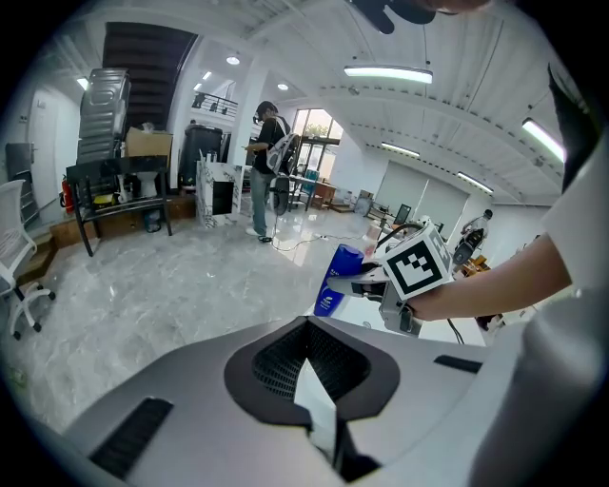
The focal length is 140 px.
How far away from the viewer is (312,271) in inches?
56.60

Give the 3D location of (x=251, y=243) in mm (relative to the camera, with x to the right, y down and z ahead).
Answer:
(-598, -9, 1583)

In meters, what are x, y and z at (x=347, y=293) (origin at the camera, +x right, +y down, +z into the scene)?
(0.074, 0.083, 0.231)

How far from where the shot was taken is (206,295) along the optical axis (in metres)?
0.859

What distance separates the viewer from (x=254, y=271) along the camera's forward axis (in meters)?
1.212

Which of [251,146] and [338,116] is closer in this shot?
[251,146]

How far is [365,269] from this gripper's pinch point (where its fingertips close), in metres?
0.176

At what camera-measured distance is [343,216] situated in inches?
162.94

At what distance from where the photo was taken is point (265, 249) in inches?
61.30

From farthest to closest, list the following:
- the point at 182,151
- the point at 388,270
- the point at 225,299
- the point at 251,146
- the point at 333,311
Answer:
the point at 182,151 → the point at 251,146 → the point at 225,299 → the point at 333,311 → the point at 388,270

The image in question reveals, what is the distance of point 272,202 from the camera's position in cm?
155.0

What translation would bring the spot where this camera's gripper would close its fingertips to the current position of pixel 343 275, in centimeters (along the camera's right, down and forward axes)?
(6.3, 0.3, 14.6)

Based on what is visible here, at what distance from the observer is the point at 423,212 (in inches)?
161.32

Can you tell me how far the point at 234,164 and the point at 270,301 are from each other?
1.983 metres

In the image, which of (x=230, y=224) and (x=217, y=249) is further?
(x=230, y=224)

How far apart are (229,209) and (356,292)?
194.3 centimetres

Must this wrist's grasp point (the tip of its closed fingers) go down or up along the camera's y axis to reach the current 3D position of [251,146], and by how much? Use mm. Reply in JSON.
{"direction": "up", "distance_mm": 1073}

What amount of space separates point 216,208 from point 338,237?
1.943 metres

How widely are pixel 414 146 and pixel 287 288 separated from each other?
5025 mm

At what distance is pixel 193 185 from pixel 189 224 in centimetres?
69.8

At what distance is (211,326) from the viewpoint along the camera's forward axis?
692mm

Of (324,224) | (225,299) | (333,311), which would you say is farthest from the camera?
(324,224)

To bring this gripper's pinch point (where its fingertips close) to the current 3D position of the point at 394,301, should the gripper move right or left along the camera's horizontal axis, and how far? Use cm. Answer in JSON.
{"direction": "right", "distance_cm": 11.0}

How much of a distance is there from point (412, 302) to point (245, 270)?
1.230m

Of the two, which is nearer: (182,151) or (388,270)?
(388,270)

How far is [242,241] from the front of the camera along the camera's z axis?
1.579m

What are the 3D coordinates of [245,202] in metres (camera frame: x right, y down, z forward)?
(-1.120, -0.810, 2.551)
